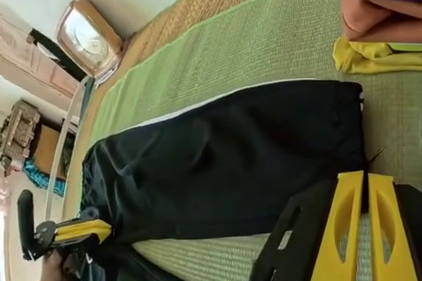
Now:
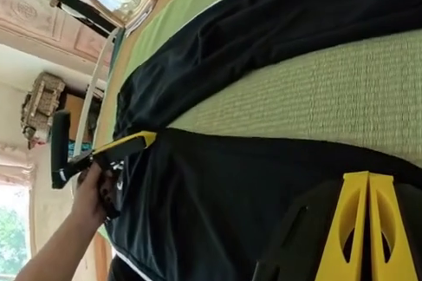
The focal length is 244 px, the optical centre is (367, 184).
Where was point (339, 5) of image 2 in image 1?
[247, 166]
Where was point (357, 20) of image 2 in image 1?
[261, 191]
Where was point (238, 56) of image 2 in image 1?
[172, 194]
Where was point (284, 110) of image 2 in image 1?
[209, 266]
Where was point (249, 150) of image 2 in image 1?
out of view
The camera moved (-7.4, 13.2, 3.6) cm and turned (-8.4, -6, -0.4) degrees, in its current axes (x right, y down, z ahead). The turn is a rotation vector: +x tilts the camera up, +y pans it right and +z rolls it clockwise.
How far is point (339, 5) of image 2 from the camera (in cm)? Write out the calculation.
In image 1: (247, 166)
Lens distortion: too large to triangulate
Depth ≈ 21.8 cm
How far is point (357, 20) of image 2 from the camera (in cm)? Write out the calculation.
In image 1: (261, 191)
Lens distortion: too large to triangulate
Depth ≈ 20.9 cm
